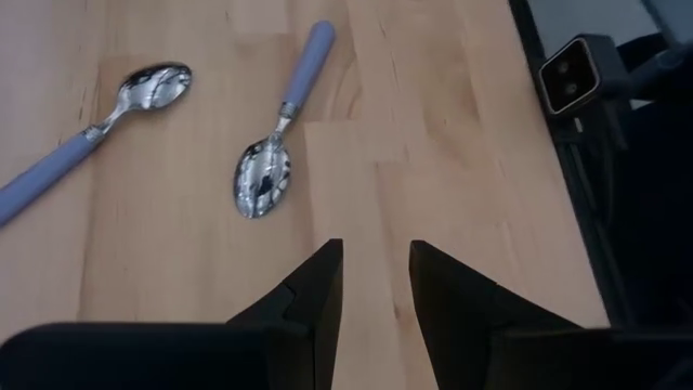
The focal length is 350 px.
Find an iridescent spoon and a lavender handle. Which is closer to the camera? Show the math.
Iridescent spoon: pixel (153, 87), depth ≈ 24.1 cm
Lavender handle: pixel (25, 189), depth ≈ 21.1 cm
Depths: 21.1 < 24.1
Closer: lavender handle
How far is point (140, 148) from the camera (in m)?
0.234
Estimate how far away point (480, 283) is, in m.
0.075
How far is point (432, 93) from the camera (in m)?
0.281
